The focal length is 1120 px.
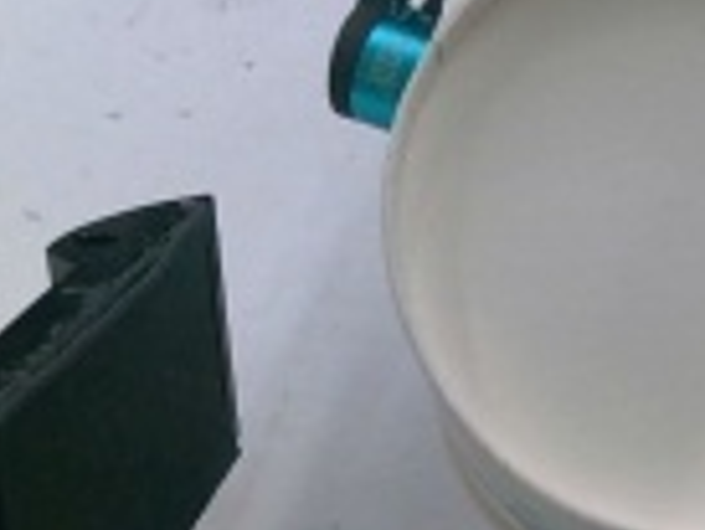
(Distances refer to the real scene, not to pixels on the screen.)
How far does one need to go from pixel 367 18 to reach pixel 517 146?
66mm

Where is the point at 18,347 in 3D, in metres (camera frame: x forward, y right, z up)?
(0.082, -0.022, -0.006)

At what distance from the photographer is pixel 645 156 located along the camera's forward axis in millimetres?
87

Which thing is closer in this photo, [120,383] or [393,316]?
[120,383]

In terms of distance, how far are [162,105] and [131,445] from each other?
259mm

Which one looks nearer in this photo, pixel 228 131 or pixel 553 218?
pixel 553 218

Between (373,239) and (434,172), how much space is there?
208 millimetres

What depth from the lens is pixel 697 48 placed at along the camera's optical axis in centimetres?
8.8

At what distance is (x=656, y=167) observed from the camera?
0.09 m

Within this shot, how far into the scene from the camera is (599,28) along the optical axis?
9.1 cm

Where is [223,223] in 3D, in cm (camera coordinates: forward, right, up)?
(30.5, -3.2, 1.1)

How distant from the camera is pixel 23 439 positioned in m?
0.07

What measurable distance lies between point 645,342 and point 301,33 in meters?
0.29

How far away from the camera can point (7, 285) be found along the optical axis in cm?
29.4

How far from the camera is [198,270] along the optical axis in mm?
101

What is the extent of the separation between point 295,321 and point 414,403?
0.125ft

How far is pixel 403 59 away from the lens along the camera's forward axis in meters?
0.15

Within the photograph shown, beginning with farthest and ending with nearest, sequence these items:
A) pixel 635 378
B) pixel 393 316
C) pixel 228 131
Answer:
pixel 228 131 > pixel 393 316 > pixel 635 378

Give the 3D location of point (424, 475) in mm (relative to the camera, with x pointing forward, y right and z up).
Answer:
(249, 17, -46)

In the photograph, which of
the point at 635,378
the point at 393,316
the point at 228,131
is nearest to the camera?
the point at 635,378

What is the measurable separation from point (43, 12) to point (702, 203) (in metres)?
0.32

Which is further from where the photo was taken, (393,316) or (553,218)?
(393,316)

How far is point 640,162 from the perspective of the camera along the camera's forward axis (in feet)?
0.29
